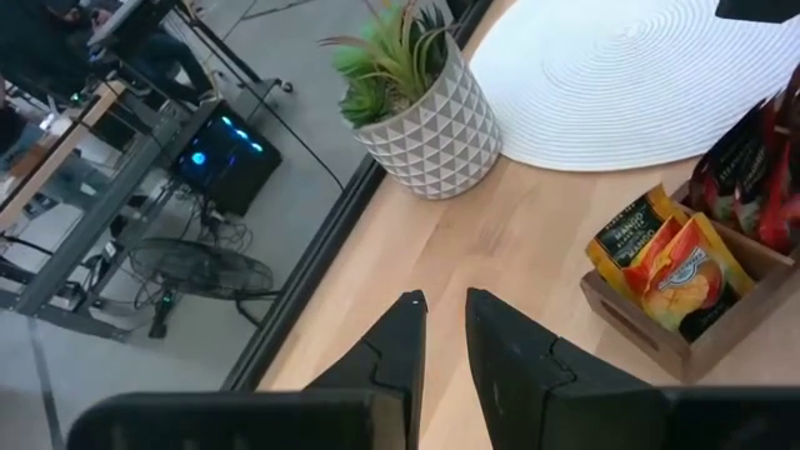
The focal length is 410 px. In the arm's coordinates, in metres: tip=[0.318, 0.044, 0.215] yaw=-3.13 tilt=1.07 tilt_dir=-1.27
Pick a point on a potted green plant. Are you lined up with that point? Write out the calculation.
Potted green plant: at (415, 108)
Spot straight below the gripper: (574, 439)
Error right in the image ≈ -0.053 m
Error up in the image ≈ 0.242 m
Image right, in the arm's axes = (cos(yaw), sin(yaw)) = (cos(-3.13), sin(-3.13)) = (-1.000, -0.012)
Image up, in the arm's axes = (-sin(yaw), cos(yaw)) = (0.012, -1.000)
Move = error right × image right + error up × image up = -0.053 × (-1.000, -0.012) + 0.242 × (0.012, -1.000) = (0.056, -0.241) m
Target = tip + move = (0.318, 0.044) + (0.056, -0.241) = (0.374, -0.197) m
Length of the move = √(0.056² + (-0.241)²) = 0.247 m
Lined up (within 0.02 m)? 0.247 ≥ 0.02, so no
